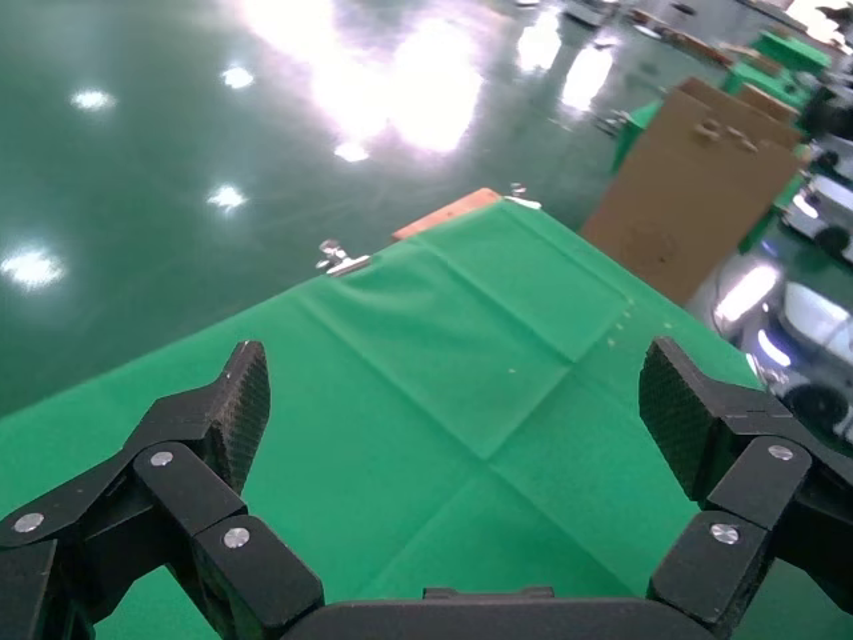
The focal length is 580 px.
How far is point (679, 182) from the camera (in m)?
1.905
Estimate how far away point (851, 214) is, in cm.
488.0
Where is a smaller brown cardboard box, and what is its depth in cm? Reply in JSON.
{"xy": [712, 163], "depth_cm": 184.0}
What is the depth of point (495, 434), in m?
0.754
